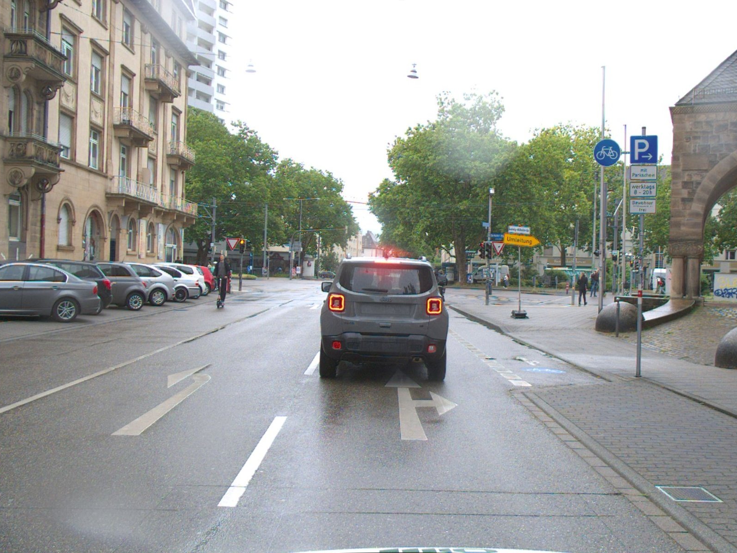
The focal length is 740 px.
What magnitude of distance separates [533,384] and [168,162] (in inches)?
1716

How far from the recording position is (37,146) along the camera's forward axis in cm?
2879

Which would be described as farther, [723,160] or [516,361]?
[723,160]

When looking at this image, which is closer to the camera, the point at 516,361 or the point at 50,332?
the point at 516,361

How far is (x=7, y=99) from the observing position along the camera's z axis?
2870 centimetres

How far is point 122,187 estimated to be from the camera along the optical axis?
39.0m

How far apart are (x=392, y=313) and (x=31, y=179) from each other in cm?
2526

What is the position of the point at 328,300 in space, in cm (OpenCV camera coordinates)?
(-54, 32, 1013)

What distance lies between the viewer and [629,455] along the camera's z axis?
6364 mm

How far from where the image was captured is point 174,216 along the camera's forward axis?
49441mm

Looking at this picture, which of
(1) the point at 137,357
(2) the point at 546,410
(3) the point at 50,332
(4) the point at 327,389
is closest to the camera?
(2) the point at 546,410

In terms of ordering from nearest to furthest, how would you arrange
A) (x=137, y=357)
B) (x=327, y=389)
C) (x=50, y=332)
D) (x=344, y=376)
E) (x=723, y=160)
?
(x=327, y=389) < (x=344, y=376) < (x=137, y=357) < (x=50, y=332) < (x=723, y=160)

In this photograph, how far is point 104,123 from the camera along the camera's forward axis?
127ft

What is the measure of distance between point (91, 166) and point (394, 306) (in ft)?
105

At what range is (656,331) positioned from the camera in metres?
18.6

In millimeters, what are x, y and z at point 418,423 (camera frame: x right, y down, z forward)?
(500, 1411, 7500)

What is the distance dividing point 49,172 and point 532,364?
23448 mm

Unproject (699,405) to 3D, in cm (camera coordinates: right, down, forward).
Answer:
(399, 148, 881)

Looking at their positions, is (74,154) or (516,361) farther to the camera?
(74,154)

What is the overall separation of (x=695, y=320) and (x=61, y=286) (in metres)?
16.9

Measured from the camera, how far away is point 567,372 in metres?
11.9

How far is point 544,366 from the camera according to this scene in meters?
12.7

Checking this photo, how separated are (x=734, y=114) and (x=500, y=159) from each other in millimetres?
54231
